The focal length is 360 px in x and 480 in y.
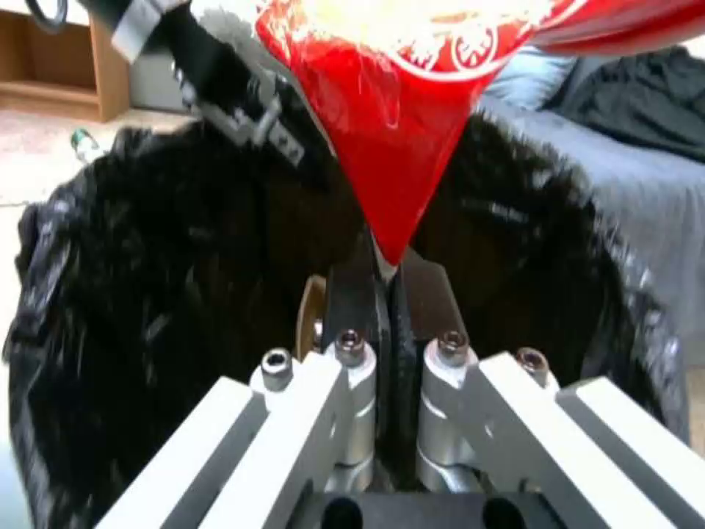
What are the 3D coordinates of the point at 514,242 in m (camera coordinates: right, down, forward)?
(0.097, -0.011, 0.217)

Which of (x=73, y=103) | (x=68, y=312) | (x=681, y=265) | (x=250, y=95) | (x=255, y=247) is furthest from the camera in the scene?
(x=73, y=103)

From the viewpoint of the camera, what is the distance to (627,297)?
5.71 inches

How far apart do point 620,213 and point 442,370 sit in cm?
51.8

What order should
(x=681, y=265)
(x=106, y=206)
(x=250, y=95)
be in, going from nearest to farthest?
(x=106, y=206), (x=250, y=95), (x=681, y=265)

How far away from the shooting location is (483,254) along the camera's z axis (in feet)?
0.771

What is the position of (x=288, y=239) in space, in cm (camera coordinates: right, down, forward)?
(-4.8, -1.5, 26.4)

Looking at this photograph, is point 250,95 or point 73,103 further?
point 73,103

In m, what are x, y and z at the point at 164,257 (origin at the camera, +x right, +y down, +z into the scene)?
(-0.107, -0.004, 0.202)

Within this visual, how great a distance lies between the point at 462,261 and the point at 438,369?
17.0cm

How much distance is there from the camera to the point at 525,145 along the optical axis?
19.9 centimetres

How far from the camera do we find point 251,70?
20.4cm

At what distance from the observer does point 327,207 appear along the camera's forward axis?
26.2 cm

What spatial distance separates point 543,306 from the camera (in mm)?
198

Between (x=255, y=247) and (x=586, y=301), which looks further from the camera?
(x=255, y=247)

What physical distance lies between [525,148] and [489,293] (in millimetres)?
73

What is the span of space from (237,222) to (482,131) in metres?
0.161

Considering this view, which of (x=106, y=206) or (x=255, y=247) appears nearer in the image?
(x=106, y=206)

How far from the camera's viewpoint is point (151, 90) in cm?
166.4

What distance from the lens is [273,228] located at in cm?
25.9

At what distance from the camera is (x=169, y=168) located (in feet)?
0.651

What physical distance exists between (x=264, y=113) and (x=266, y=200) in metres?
0.051
